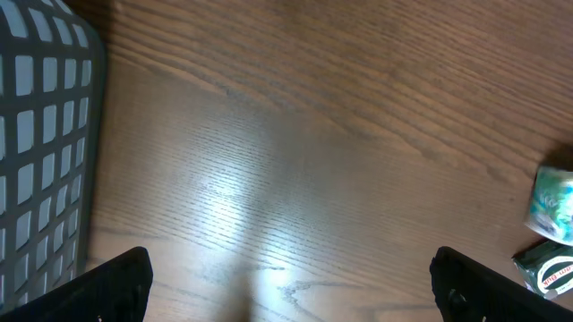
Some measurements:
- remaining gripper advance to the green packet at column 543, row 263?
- Around 7.2 inches forward.
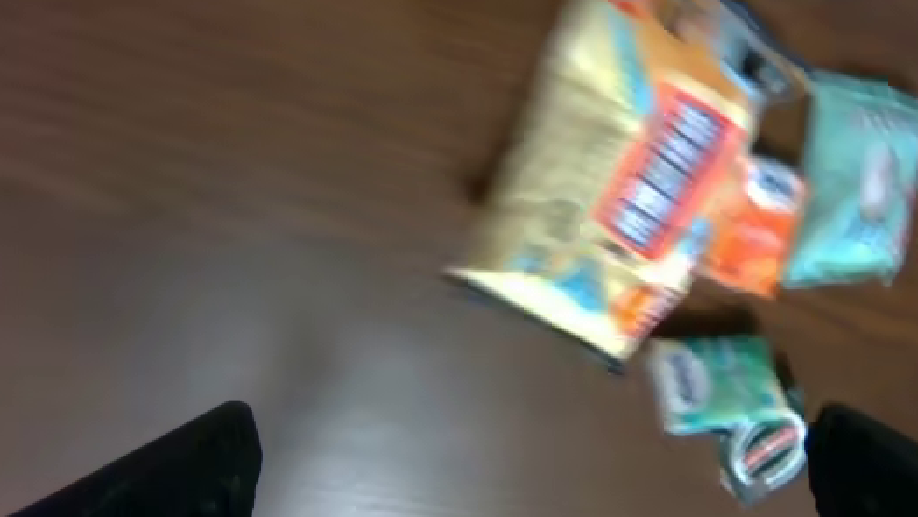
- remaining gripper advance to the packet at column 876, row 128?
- Around 9.7 inches forward.
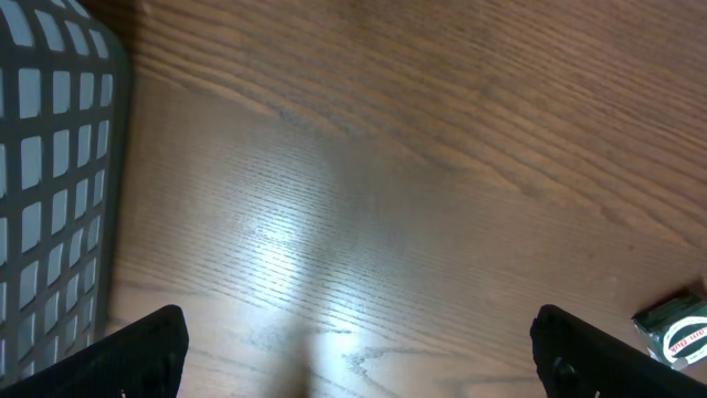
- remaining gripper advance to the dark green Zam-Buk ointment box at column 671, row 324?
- Around 7.3 inches forward.
